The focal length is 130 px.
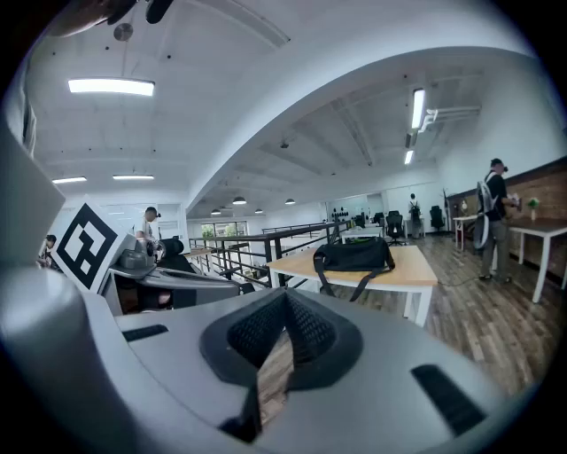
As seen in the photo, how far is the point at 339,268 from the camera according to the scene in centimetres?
77.0

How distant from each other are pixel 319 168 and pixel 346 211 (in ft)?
7.926

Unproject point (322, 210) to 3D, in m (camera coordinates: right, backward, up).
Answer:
(1.742, -6.182, 0.563)

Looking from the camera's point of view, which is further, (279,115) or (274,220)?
(274,220)

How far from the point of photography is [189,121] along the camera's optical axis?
6.425 feet

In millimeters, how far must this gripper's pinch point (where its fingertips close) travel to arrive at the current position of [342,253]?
795

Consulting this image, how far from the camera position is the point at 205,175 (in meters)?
2.569

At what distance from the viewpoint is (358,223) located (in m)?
3.777

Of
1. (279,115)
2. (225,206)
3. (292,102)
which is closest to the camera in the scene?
(292,102)

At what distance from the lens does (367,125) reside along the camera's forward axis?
110.76 inches

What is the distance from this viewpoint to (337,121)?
2.871 metres

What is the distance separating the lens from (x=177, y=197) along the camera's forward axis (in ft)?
13.197

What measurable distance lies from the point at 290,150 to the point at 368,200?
4.260 metres

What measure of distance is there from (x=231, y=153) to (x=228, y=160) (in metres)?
0.145

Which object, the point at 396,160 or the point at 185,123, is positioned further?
the point at 396,160

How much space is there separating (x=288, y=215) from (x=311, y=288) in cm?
512.6

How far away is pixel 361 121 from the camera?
2.691 m

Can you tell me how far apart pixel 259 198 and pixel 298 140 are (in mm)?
3979

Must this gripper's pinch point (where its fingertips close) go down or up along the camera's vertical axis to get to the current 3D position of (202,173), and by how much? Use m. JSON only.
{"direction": "up", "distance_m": 1.236}

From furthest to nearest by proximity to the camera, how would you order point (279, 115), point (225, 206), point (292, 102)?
point (225, 206) → point (279, 115) → point (292, 102)

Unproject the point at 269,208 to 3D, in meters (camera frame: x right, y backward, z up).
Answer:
(-0.833, -7.037, 0.727)

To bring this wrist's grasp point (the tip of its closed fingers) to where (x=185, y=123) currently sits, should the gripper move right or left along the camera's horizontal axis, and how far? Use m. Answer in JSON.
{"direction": "left", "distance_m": 2.038}

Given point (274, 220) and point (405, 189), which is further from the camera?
point (274, 220)

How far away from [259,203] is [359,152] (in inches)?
208.40

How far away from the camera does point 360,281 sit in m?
0.621

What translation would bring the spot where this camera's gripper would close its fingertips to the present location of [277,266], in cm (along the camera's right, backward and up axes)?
(-5.9, -100.5, -32.7)

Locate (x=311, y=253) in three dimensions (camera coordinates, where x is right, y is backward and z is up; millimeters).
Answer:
(284, -1415, -335)
